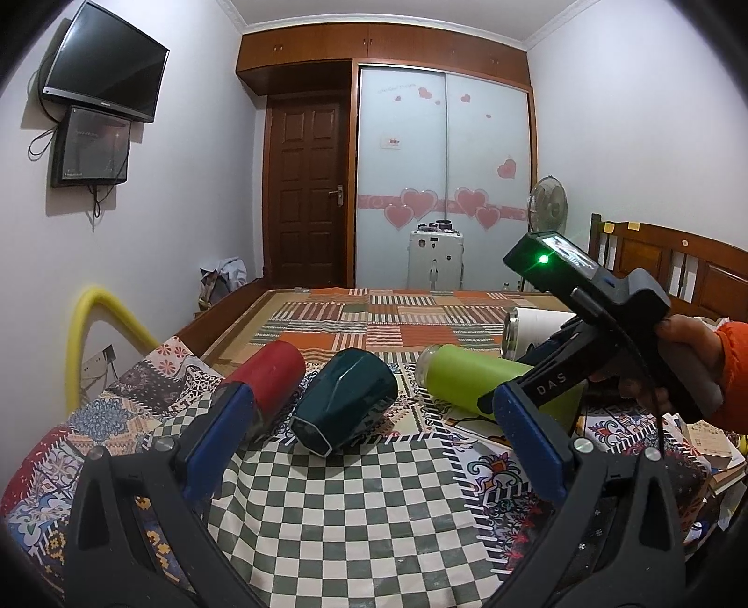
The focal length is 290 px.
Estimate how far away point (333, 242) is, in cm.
276.4
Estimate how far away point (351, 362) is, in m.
0.248
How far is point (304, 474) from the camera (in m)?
0.199
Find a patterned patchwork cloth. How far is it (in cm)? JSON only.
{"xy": [346, 505], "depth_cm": 17.0}
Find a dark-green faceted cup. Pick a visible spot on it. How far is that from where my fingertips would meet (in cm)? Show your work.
Where the fingertips would meet: at (374, 376), depth ≈ 13.1 cm
Dark-green faceted cup: at (344, 405), depth ≈ 21.3 cm
Ahead = object depth - fingertip depth = 21.3 - 13.1 = 8.2 cm
Right of the fingertips ≈ -2.3 cm
Down from the fingertips ≈ 4.6 cm
Total distance = √(ahead² + right² + down²) = √(8.2² + (-2.3)² + 4.6²) = 9.7 cm
